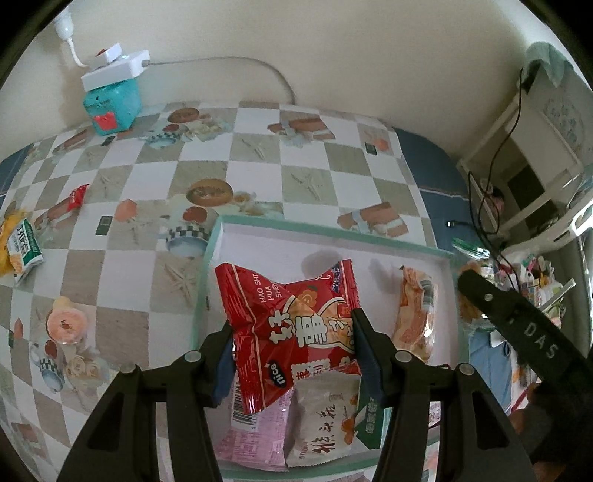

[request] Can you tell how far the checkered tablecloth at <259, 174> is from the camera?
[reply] 25.9 cm.
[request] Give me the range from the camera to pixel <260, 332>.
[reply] Around 9.3 cm.
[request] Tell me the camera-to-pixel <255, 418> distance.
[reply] 12.8 cm from the camera.
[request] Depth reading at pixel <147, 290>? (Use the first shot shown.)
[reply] 18.0 cm, roughly.
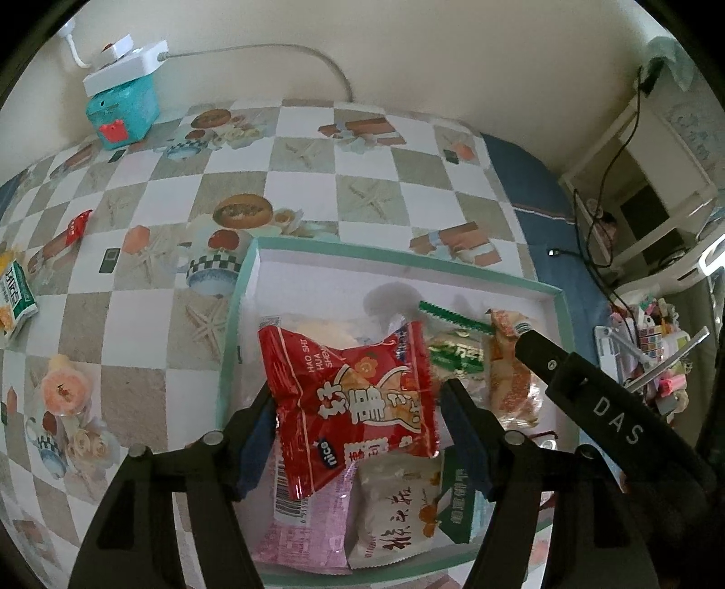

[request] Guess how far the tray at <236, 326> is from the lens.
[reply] Its depth is about 15.8 cm.
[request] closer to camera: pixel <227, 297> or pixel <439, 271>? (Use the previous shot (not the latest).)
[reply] Pixel <227, 297>, by the look of it.
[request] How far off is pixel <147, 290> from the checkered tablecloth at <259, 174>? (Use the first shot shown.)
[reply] ~18.0 cm
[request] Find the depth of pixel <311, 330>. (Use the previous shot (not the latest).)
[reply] Roughly 9.3 cm.
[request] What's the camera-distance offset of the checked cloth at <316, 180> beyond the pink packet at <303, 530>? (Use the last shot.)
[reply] Approximately 12.7 cm.
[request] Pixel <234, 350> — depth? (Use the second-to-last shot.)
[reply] Roughly 8.9 cm from the viewpoint.
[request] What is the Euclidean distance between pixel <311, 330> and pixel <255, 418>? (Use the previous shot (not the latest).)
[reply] Straight line: 9.6 cm.
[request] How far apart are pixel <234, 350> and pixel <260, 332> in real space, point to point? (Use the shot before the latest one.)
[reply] About 1.4 cm apart.
